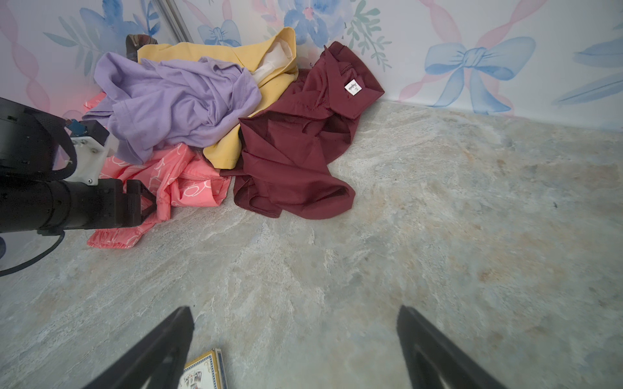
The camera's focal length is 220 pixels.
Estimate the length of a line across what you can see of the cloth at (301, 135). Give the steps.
Physical size ≈ 33.6 cm
Opposite edges: (278, 216), (326, 48)
Size in pixels = √((326 − 278)² + (216 − 48)²) = 175 px
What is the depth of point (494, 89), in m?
0.385
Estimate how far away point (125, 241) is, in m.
0.359
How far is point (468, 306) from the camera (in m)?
0.247
